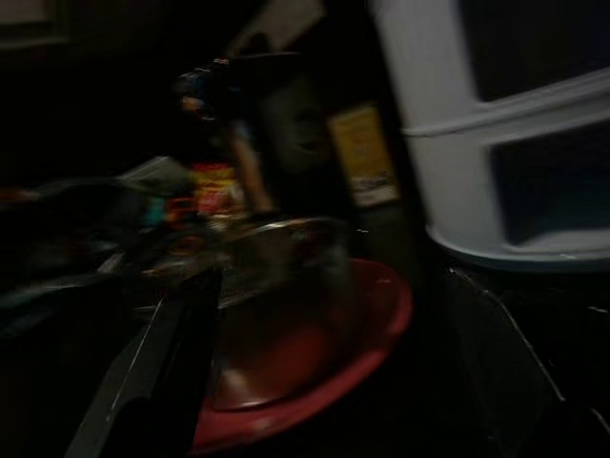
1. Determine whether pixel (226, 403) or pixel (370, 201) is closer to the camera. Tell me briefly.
It's pixel (226, 403).
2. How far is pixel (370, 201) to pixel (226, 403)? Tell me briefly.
approx 41.9 centimetres
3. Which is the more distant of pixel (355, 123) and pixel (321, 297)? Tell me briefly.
It's pixel (355, 123).
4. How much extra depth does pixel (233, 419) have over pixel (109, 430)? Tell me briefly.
14.7 centimetres, approximately.
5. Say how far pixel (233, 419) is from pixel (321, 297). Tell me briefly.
Approximately 8.0 centimetres.
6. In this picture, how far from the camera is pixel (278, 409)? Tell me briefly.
It's roughly 20.0 centimetres from the lens.
